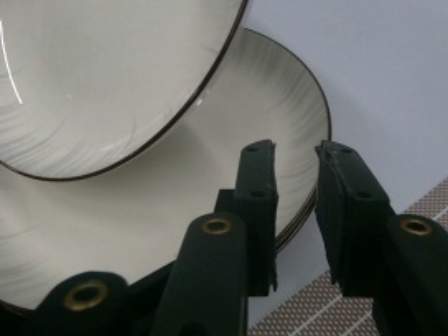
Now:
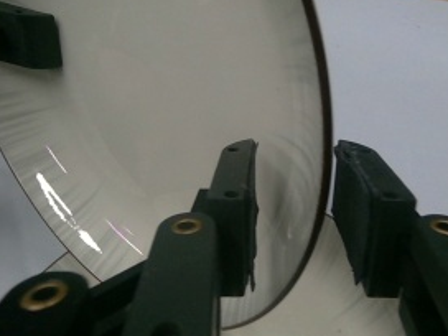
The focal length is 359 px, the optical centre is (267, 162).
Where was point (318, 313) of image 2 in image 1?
[255, 113]
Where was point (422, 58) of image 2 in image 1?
out of view
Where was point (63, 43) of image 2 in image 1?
out of view
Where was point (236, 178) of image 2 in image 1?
on the gripper
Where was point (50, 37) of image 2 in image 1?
moved
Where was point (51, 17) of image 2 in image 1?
out of view
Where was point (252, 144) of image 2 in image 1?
on the gripper
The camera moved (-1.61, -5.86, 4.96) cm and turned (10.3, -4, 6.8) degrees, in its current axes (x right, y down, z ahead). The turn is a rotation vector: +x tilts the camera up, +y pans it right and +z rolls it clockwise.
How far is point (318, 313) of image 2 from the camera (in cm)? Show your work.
In image 1: (255, 113)
Lens distortion: small
Corrected for the turn = (255, 113) rotated by (-10.3, 4, -6.8) degrees = (278, 178)
Parallax in y = 178 - 313 = -135 px
Pixels from centre = 178 - 162 = 16 px
Depth = (focal length * move down - pixels from centre * move ahead) / parallax = (359 * (-5.86) - 16 * 4.96) / (-135) = (-2103.74 - 79.36) / (-135) = -2183.1 / (-135) = 16.2 cm
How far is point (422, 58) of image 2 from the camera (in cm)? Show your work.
In image 1: out of view, so can't triangulate
Estimated depth: about 32.7 cm
